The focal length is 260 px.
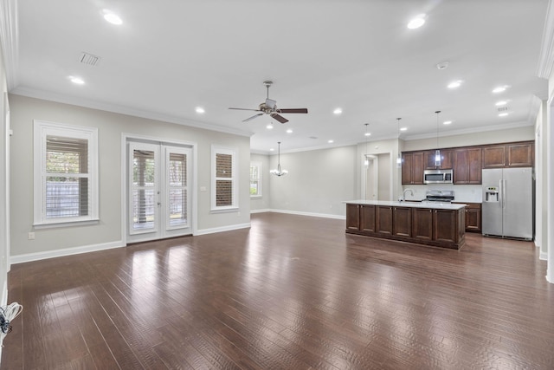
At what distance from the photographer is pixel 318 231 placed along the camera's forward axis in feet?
23.8

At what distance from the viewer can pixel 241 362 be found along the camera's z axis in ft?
6.31

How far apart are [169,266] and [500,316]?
4.28 m

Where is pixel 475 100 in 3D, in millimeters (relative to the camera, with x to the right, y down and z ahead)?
(3832, -1619, 5008)

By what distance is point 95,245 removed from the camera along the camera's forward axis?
5.12 metres

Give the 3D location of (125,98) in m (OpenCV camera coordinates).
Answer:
(-2.86, -1.64, 4.91)

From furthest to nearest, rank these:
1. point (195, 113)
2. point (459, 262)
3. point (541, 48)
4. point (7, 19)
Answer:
1. point (195, 113)
2. point (459, 262)
3. point (541, 48)
4. point (7, 19)

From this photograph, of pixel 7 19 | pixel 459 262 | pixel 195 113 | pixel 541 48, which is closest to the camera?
pixel 7 19

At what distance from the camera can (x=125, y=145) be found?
552 cm

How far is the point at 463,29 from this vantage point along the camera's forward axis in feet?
8.89

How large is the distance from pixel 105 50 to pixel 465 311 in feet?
16.6

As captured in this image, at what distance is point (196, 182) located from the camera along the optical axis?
6.66 meters

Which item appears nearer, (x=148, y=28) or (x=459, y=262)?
(x=148, y=28)

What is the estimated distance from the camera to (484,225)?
654 cm

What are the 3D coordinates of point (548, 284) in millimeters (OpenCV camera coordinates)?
(3570, 1310, 3416)

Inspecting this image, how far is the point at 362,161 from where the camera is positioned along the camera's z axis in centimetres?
928

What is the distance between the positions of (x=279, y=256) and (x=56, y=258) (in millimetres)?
3939

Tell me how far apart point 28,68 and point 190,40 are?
262cm

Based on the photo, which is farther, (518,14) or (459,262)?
(459,262)

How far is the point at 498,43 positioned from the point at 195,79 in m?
3.95

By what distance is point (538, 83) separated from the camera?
415 centimetres

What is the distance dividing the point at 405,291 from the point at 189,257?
3.49m

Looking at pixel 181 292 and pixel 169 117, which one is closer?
pixel 181 292
